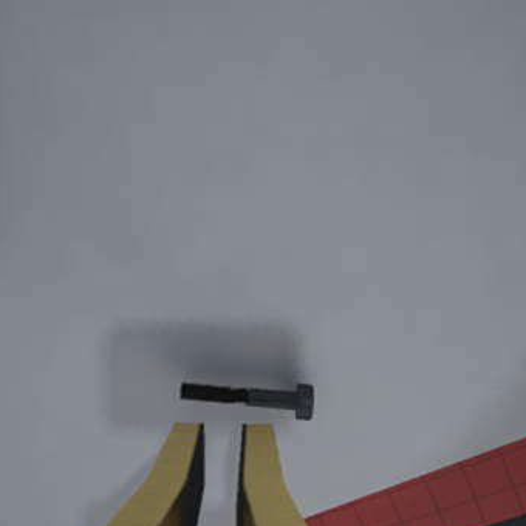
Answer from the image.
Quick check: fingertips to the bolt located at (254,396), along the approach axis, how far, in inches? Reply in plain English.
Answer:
Measured along the approach axis, the fingertips are short of the bolt located at (254,396) by 0.6 inches.
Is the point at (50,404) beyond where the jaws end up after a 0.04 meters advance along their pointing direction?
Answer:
no
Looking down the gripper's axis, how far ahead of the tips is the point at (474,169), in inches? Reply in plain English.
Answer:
In the pointing direction, the distance still to close between the jaws and the point at (474,169) is 0.7 inches.
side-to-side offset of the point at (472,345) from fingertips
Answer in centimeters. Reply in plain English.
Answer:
I need to move sideways to line up with the point at (472,345), and the move is 7.6 centimeters to the right.
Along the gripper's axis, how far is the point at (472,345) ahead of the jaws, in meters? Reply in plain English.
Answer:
The forward offset of the point at (472,345) from the gripper's fingertips along the gripper's pointing direction is 0.020 meters.
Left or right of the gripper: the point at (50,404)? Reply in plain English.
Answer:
The lateral correction needed for the point at (50,404) is to the left.
